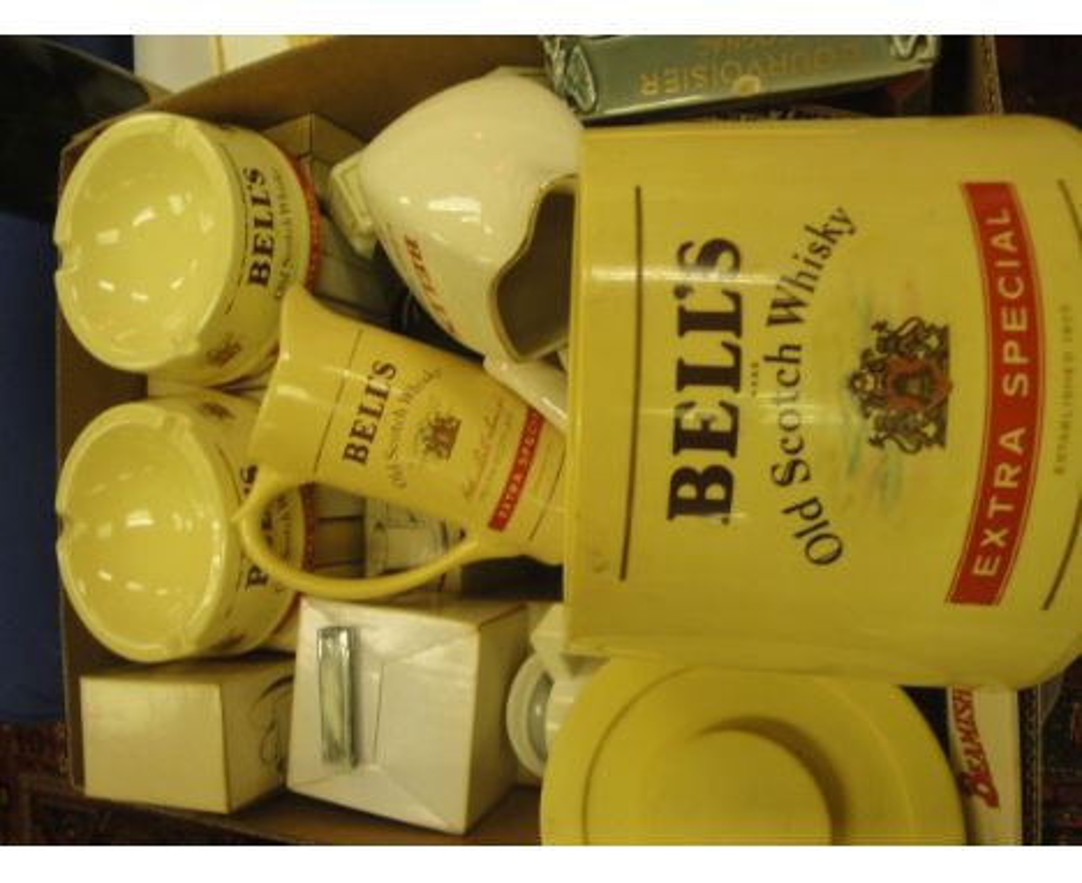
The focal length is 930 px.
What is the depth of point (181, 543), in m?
0.736
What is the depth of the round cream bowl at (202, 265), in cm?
70.8
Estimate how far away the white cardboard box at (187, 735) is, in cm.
71.9
